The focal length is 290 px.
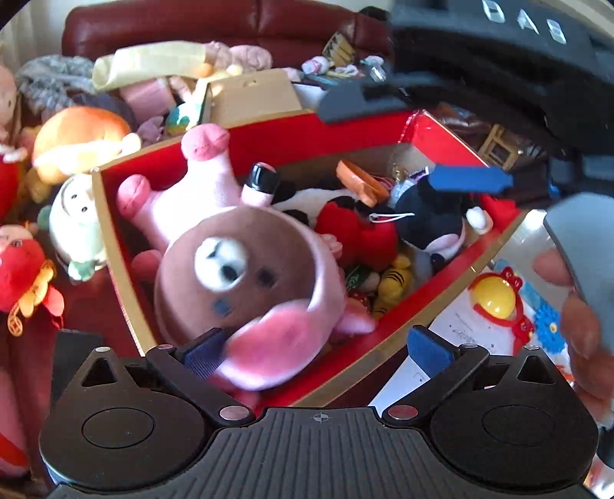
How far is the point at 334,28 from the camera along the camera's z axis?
126.3 cm

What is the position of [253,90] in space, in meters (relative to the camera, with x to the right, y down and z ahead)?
(-0.190, -0.497, 0.716)

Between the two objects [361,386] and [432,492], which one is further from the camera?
[361,386]

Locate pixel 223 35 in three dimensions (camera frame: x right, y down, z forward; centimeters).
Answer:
(-43.1, -102.7, 95.1)

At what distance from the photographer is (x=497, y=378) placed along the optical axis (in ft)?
0.253

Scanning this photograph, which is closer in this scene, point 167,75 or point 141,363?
point 141,363

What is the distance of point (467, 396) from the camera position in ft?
0.203

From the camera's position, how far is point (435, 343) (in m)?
0.107

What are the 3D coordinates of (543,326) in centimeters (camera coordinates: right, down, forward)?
(57.7, 16.7, 55.1)

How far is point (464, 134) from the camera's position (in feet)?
5.772

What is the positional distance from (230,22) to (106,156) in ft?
3.531

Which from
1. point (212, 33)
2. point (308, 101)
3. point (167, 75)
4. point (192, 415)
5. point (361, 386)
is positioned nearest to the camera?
point (192, 415)

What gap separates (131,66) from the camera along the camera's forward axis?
1.704 feet

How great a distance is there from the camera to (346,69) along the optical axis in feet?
4.503

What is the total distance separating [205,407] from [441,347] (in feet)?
0.286

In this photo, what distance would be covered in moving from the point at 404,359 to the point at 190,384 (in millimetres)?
424

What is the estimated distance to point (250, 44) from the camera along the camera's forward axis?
1.076m

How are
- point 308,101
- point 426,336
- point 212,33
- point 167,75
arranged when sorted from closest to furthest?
point 426,336 → point 167,75 → point 308,101 → point 212,33

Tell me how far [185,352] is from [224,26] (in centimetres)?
142.2

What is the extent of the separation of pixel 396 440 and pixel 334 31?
6.026 feet

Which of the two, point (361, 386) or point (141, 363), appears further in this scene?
point (361, 386)

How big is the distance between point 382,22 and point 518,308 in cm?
204.1

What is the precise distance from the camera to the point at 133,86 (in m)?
0.561
